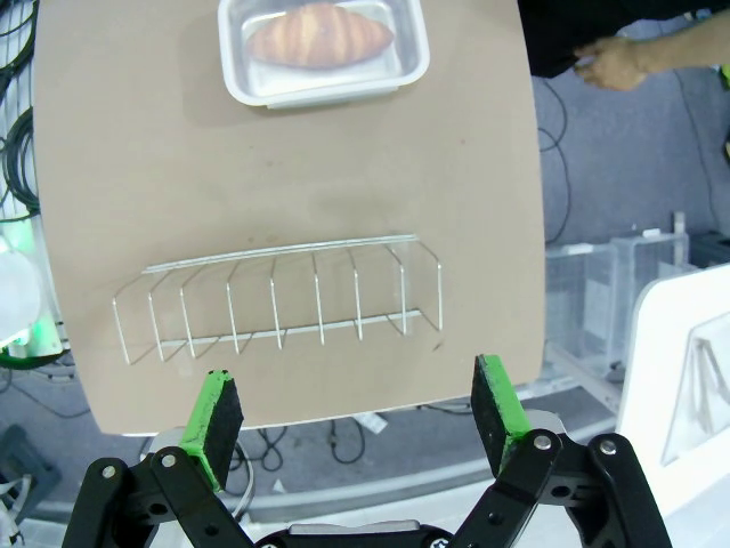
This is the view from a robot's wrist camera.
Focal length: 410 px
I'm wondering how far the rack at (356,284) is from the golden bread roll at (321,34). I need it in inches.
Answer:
~10.2 in
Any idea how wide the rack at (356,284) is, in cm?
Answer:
~11.1 cm
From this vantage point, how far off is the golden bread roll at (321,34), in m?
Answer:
~0.344 m
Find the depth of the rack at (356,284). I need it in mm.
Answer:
~445 mm
